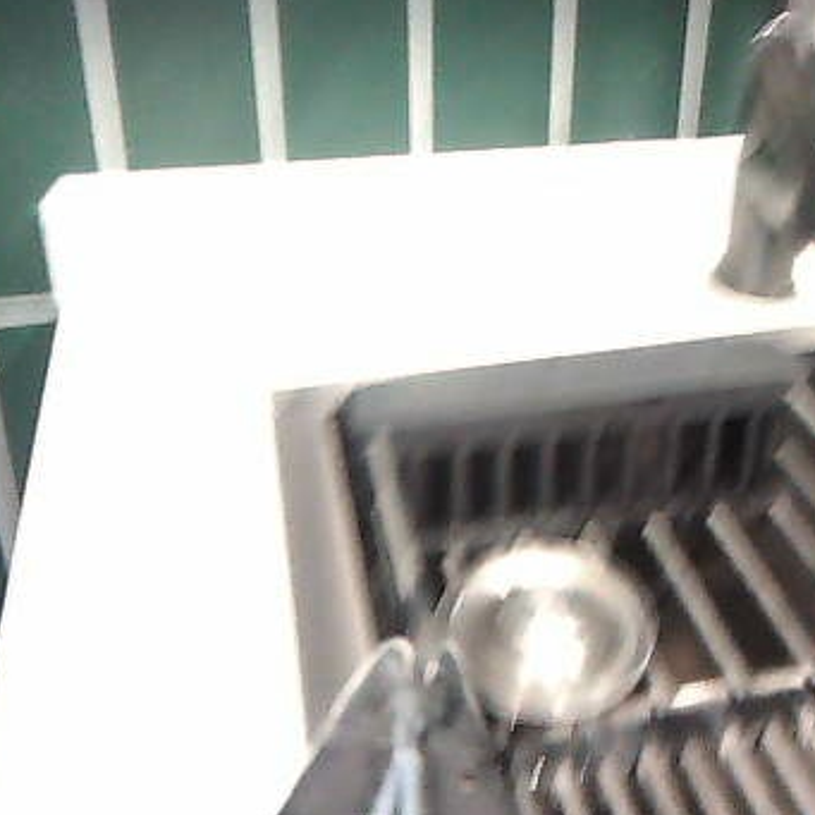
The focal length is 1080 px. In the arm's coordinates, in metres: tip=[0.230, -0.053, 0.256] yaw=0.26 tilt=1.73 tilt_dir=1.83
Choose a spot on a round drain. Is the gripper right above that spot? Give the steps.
Round drain: at (548, 624)
Going straight down, the gripper lands: below the image
Offset right in the image ≈ 0.012 m
Offset up in the image ≈ 0.271 m
Image right, in the arm's axes = (cos(yaw), sin(yaw)) = (cos(0.26), sin(0.26)) = (0.966, 0.257)
Image up, in the arm's axes = (-sin(yaw), cos(yaw)) = (-0.257, 0.966)
Move = offset right * image right + offset up * image up = 0.012 * (0.966, 0.257) + 0.271 * (-0.257, 0.966) = (-0.058, 0.265) m
New position = tip + move = (0.230, -0.053) + (-0.058, 0.265) = (0.172, 0.212) m
Length of the move = sqrt((-0.058)^2 + 0.265^2) = 0.271 m
Lined up (within 0.02 m)? 0.271 >= 0.02, so no
